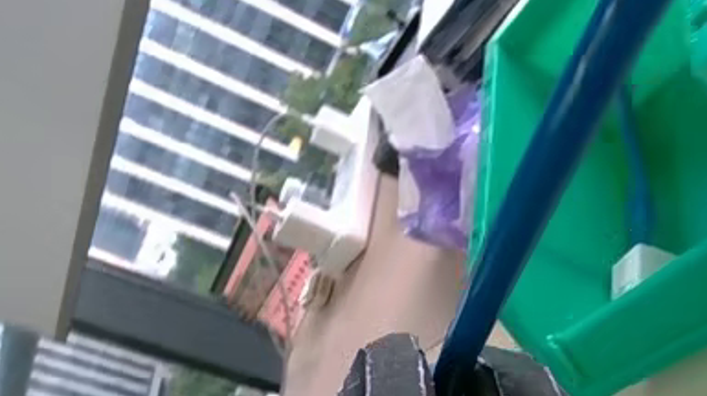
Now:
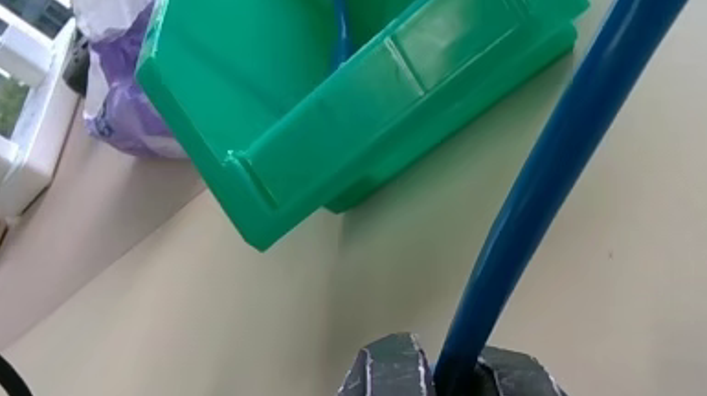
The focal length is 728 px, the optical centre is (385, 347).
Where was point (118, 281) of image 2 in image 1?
hidden
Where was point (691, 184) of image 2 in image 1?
out of view
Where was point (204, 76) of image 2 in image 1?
hidden
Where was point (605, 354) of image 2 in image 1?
out of view
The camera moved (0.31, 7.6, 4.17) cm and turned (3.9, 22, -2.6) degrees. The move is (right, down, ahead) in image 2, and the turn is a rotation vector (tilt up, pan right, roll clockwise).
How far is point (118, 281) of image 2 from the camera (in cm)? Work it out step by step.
In image 1: hidden, so can't triangulate
Estimated depth ≈ 38.2 cm
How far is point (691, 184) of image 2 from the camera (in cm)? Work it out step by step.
In image 1: out of view, so can't triangulate
Estimated depth ≈ 15.7 cm
